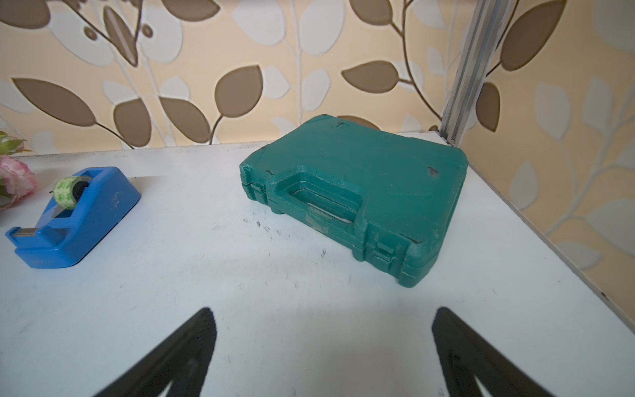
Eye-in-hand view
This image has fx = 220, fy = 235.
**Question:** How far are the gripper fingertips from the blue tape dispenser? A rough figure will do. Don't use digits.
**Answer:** thirty-one centimetres

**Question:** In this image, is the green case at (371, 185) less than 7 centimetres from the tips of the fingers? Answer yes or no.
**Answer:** no

